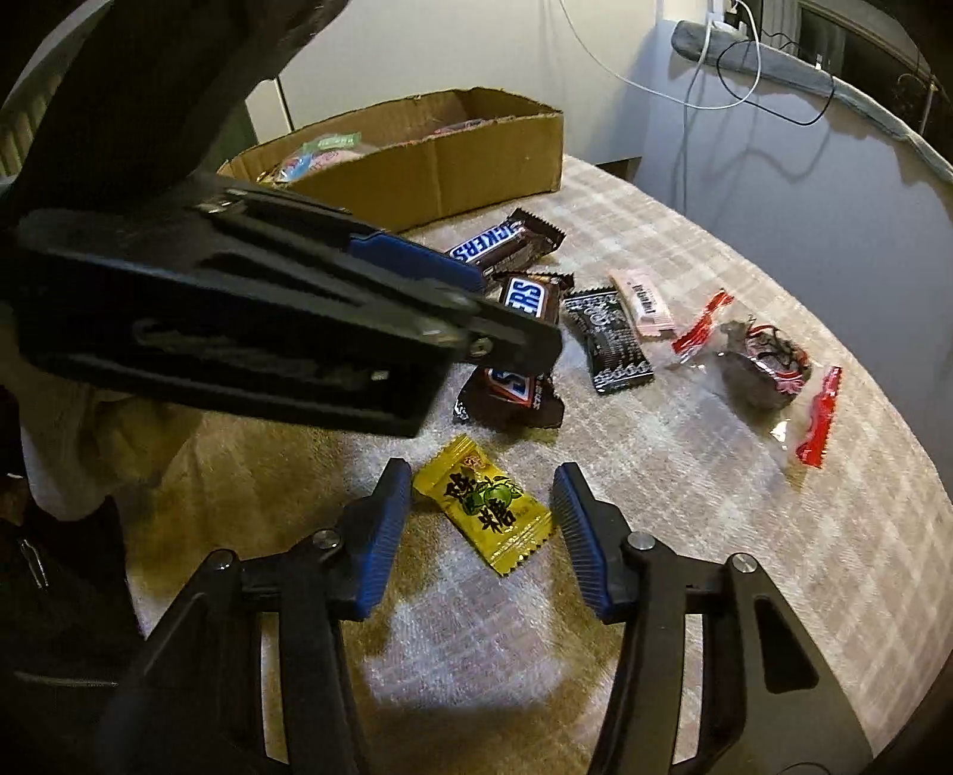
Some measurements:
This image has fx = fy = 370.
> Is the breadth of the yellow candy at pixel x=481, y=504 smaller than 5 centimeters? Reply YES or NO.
YES.
